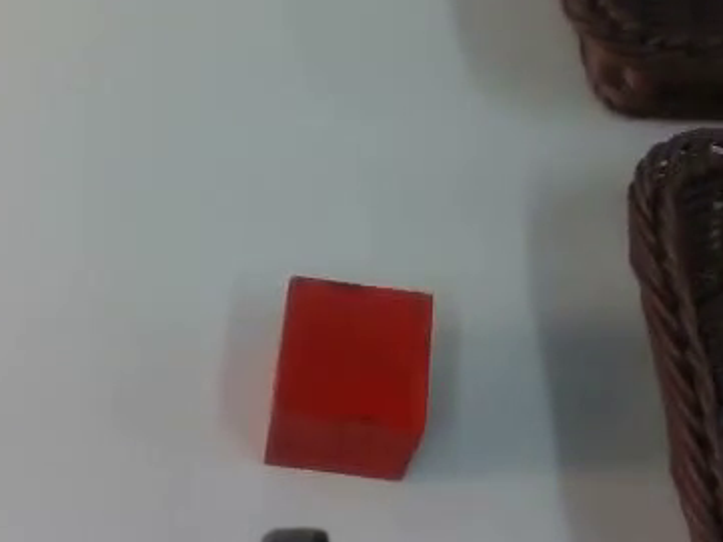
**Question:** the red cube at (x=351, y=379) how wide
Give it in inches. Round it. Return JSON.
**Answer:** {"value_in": 2}

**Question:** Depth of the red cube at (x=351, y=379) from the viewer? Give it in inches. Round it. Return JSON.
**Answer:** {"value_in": 15}

